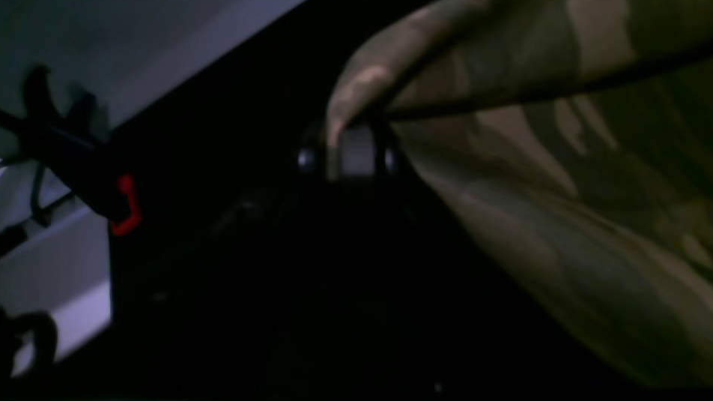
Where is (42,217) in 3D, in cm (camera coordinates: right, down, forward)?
(-32.5, 1.7, 41.3)

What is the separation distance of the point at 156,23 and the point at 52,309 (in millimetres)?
282

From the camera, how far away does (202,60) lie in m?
0.38

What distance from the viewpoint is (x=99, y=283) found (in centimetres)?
34.1

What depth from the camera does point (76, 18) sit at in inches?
14.30

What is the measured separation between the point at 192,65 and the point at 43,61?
0.15 m

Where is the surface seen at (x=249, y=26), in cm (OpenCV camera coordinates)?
(-10.0, -16.2, 36.8)

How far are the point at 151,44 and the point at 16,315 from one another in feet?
0.93

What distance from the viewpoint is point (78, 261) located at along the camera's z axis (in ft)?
1.20

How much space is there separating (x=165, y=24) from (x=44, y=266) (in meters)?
0.26

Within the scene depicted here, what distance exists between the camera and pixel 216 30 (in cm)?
39.1

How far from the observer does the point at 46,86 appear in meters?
0.37

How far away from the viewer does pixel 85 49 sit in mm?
387

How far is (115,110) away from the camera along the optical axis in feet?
1.38
